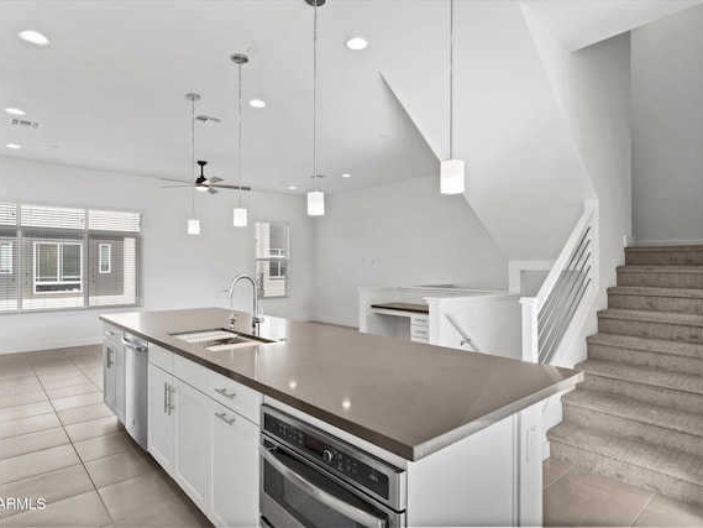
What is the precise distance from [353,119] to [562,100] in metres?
2.15

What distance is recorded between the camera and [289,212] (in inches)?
373

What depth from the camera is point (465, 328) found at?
414 centimetres

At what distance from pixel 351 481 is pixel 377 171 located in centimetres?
632

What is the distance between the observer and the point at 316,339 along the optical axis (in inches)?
99.7

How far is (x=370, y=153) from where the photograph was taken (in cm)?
610

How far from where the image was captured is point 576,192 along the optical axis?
403cm

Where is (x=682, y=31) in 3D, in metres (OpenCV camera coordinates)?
(4.13, -2.90, 5.29)

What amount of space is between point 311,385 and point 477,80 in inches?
121

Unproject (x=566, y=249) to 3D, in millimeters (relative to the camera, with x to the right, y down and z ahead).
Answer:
(1894, -131, 3742)

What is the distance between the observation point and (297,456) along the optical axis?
1.46 m

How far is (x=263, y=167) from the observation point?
276 inches

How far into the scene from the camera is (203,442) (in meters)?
2.08

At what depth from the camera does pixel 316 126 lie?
498 cm

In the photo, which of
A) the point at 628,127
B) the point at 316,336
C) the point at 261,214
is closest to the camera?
the point at 316,336

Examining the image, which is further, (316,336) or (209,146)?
(209,146)

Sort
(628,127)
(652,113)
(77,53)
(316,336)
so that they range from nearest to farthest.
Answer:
(316,336), (77,53), (628,127), (652,113)

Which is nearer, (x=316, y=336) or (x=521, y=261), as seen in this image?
(x=316, y=336)

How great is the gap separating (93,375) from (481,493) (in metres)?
5.22

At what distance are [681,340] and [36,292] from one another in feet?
26.6

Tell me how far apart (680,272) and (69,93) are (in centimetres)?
590

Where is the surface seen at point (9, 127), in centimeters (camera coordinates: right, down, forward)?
(-397, -158, 493)

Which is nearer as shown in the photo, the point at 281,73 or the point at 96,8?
the point at 96,8
